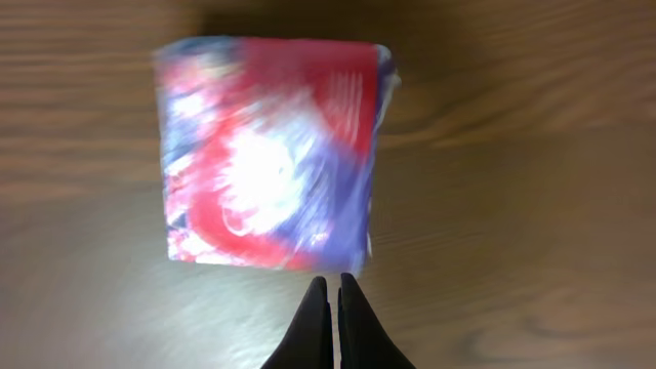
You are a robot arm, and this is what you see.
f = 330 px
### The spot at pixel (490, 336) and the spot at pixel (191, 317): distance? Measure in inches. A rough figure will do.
About 11 in

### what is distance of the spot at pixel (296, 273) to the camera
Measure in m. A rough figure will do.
About 0.27 m

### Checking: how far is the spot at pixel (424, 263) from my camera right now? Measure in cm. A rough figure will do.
About 29 cm

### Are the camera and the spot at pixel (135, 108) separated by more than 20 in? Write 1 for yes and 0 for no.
0

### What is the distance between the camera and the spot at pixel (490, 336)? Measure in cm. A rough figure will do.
About 32 cm

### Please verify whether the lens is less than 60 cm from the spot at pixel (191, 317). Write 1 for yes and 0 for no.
1

